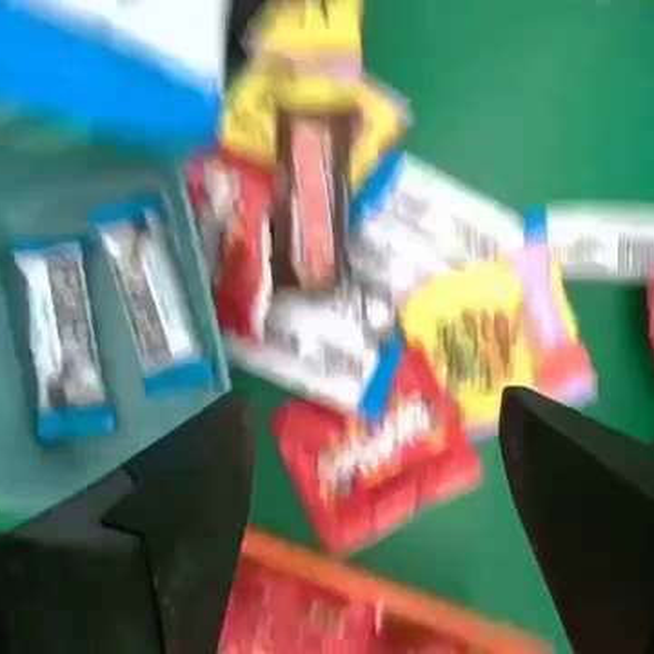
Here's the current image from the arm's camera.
With x growing to the right, is centre_x minus the teal tray near column 11, row 180's x less than zero?
No.
If the robot kept only the left half of the image, would the part of the teal tray near column 11, row 180 still be visible?
Yes.
